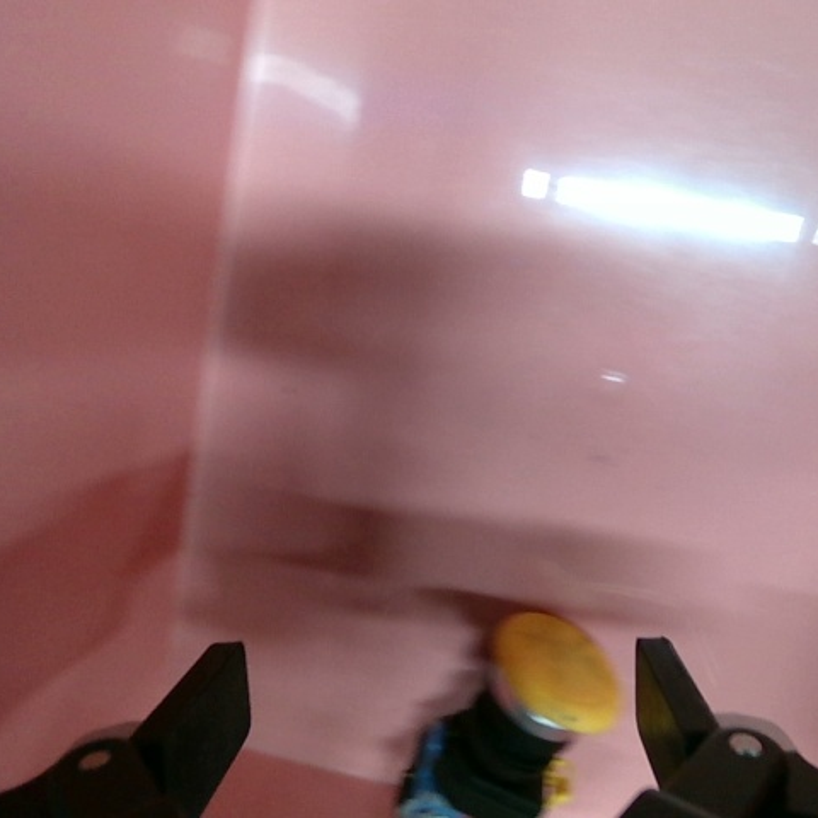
**Measure the width of the button from the image.
(A) 4 centimeters
(B) 6 centimeters**
(A)

**If I'm looking through this camera, how far away is the button?
(A) 18 centimeters
(B) 5 centimeters
(C) 9 centimeters
(D) 2 centimeters**
(A)

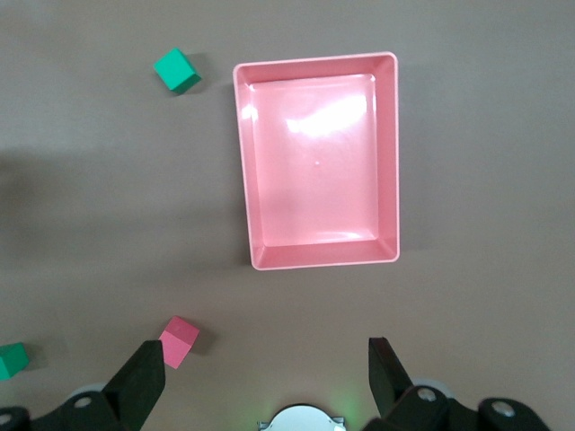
**Measure the width of the green cube from the image.
(A) 7 centimeters
(B) 11 centimeters
(C) 15 centimeters
(D) 5 centimeters**
(D)

**If I'm looking through this camera, how far away is the green cube?
(A) 55 centimeters
(B) 29 centimeters**
(A)

